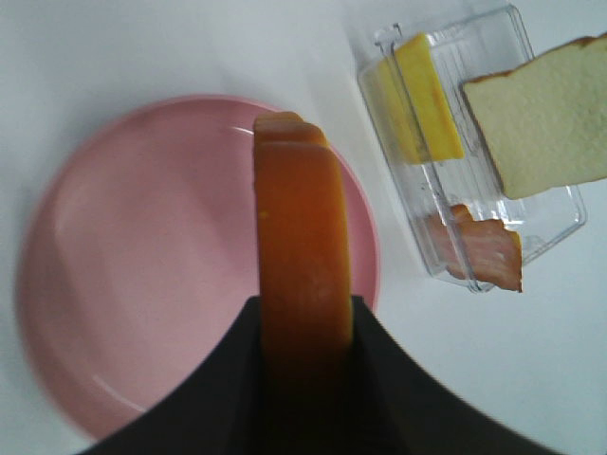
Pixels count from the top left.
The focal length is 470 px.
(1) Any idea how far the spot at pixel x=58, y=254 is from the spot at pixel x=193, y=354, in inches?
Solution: 3.7
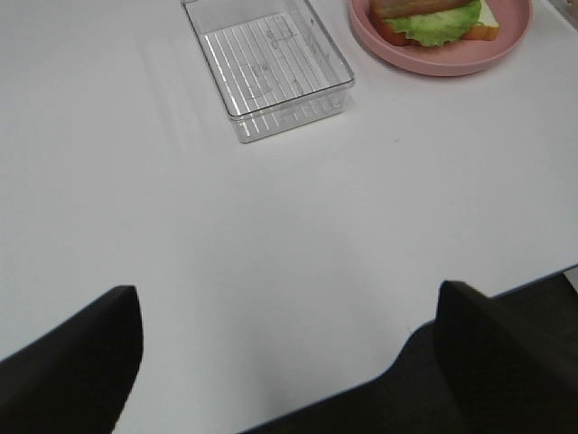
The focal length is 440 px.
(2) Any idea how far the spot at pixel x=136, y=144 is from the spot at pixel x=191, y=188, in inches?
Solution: 3.3
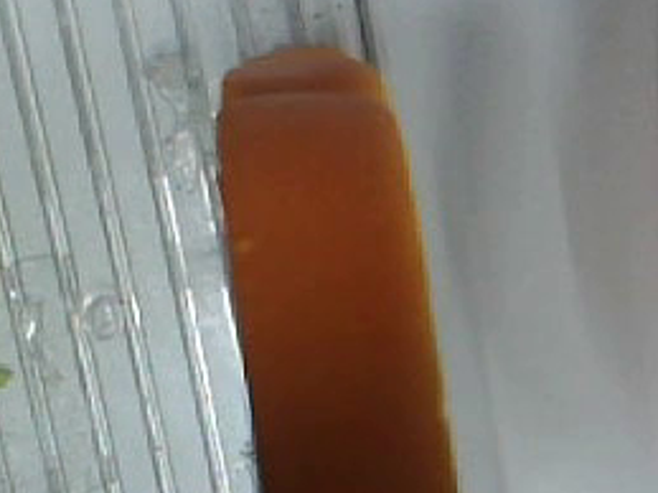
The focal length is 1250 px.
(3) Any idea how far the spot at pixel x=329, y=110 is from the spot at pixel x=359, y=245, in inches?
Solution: 0.7
